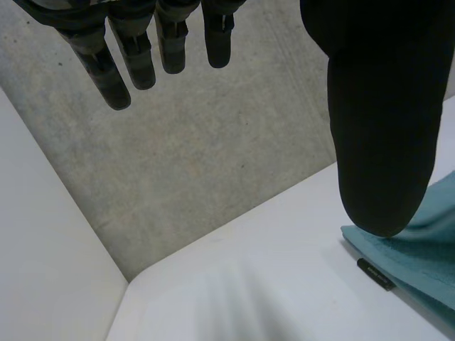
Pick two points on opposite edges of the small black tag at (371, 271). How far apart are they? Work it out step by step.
Physical size: about 4.8 cm
Edge pixels: (357, 259), (391, 288)
Size in pixels = sqrt((391 - 357)^2 + (288 - 259)^2) = 45 px
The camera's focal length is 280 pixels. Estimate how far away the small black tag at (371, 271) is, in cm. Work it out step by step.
Distance from the camera = focal length * physical size / size in pixels = 280 * 4.8 / 45 = 29.9 cm
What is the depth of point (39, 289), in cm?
37.6
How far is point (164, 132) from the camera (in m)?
0.611
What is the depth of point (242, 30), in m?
0.605
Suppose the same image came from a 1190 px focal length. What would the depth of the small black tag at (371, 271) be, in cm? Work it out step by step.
Distance from the camera = focal length * physical size / size in pixels = 1190 * 4.8 / 45 = 126.9 cm
